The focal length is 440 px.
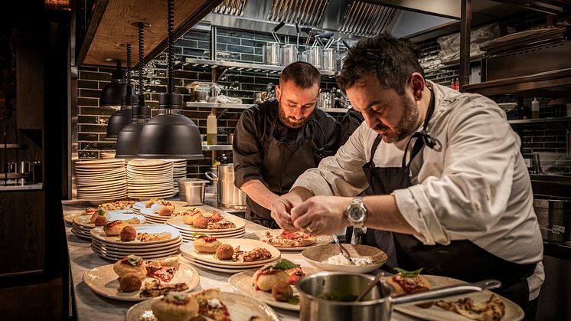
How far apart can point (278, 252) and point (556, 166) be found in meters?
4.09

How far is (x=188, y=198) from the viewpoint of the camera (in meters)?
3.77

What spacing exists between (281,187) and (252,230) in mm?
627

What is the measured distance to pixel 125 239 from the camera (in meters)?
1.95

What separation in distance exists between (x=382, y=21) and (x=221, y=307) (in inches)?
202

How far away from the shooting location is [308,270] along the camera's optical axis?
5.57ft

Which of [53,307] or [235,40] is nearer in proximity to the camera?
[53,307]

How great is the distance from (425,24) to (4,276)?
559cm

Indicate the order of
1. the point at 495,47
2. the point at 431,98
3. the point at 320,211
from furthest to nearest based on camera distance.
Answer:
the point at 495,47 > the point at 431,98 > the point at 320,211

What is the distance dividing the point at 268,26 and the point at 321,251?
410 cm

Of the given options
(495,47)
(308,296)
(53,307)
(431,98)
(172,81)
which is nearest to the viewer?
(308,296)

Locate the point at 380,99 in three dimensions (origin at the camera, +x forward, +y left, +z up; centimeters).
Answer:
(161, -34, 22)

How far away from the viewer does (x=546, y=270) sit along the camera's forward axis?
100 inches

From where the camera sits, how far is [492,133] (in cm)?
140

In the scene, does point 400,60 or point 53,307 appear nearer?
point 400,60

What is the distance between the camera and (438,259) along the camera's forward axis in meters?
1.69

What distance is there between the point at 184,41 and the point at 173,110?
3.47 metres

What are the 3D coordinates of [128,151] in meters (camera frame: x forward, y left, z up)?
(2.68, 0.94, 0.06)

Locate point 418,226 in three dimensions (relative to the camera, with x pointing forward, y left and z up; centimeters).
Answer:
(127, -38, -19)

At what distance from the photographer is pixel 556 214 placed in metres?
2.46

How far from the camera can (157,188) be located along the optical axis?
3996mm

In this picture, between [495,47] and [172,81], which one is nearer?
[172,81]

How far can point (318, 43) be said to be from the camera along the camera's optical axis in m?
5.90
